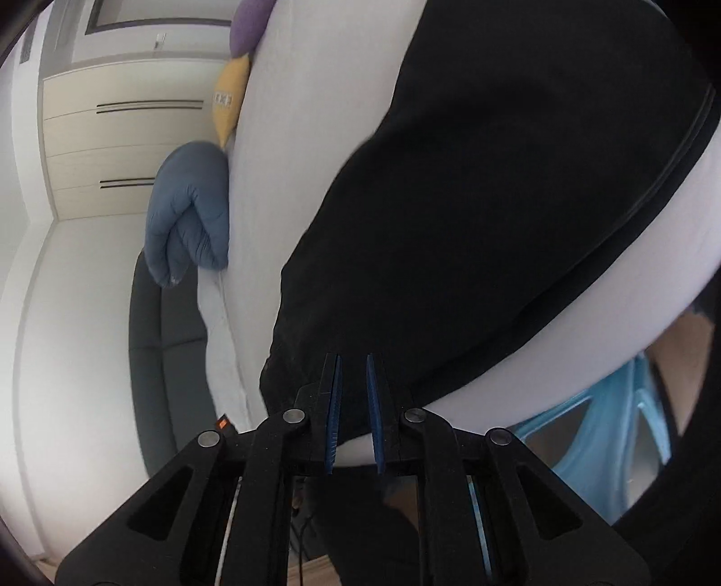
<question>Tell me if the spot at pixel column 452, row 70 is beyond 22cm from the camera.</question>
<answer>nope</answer>
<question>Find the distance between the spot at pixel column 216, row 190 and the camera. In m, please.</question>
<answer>0.778m from the camera.</answer>
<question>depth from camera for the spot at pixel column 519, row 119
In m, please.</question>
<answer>It's 0.103m away.</answer>
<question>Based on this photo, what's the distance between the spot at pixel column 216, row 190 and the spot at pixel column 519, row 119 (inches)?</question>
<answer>~35.9in</answer>
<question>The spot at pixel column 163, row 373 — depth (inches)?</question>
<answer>The camera is 51.9in from the spot at pixel column 163, row 373.</answer>
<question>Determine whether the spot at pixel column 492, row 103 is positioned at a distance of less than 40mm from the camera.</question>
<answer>nope</answer>
